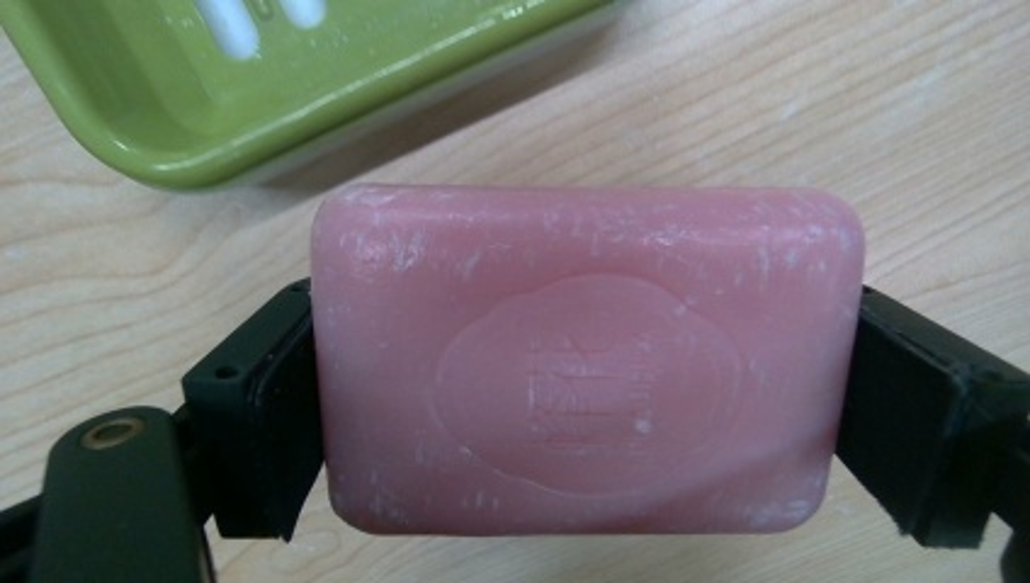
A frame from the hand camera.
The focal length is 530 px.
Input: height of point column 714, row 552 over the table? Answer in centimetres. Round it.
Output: 0 centimetres
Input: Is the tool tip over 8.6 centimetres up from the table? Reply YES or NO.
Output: NO
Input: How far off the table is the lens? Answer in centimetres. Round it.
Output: 14 centimetres
